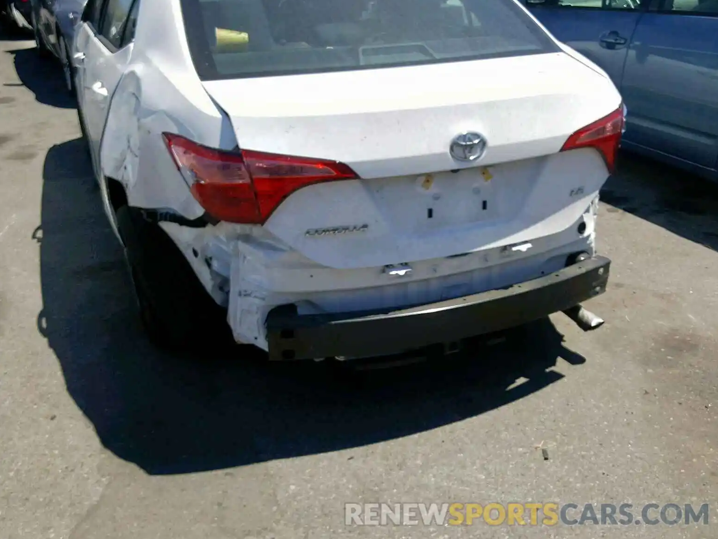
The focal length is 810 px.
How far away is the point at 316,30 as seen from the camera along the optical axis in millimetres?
3104

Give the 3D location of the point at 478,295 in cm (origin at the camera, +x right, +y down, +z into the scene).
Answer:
(43, 9, 288)

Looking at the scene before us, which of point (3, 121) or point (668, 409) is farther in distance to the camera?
point (3, 121)

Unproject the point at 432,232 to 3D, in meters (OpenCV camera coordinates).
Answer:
(0.25, -0.13, 2.78)

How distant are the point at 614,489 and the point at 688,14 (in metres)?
3.63

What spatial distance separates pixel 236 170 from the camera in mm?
2552

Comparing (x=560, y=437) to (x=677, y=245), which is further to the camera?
(x=677, y=245)

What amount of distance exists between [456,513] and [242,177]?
130 cm

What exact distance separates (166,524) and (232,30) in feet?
5.79

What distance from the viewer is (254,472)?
2.86 meters

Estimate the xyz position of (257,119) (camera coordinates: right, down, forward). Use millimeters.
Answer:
(-322, -474, 2565)

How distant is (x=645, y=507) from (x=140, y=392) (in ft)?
6.48

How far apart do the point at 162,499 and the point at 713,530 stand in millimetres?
1799

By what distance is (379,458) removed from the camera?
2.94 meters

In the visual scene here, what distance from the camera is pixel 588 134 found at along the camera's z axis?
295 centimetres

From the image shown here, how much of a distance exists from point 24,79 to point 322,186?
28.3 ft

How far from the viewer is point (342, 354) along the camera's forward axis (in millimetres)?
2747

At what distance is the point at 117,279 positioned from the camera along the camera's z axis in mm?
4350

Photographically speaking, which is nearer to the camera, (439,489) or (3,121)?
(439,489)

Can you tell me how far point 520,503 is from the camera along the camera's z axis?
107 inches

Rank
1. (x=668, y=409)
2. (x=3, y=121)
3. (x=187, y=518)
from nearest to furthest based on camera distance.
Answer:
(x=187, y=518) → (x=668, y=409) → (x=3, y=121)

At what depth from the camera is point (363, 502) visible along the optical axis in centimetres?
272

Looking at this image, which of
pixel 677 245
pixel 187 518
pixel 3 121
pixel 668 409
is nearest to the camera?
pixel 187 518
